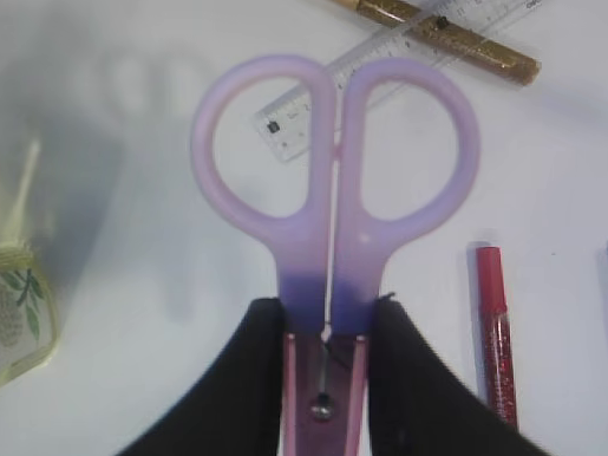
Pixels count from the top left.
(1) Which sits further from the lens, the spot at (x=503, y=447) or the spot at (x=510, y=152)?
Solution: spot at (x=510, y=152)
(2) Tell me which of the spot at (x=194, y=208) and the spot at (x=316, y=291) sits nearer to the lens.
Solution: spot at (x=316, y=291)
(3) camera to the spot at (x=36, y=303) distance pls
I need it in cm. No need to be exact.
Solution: 28
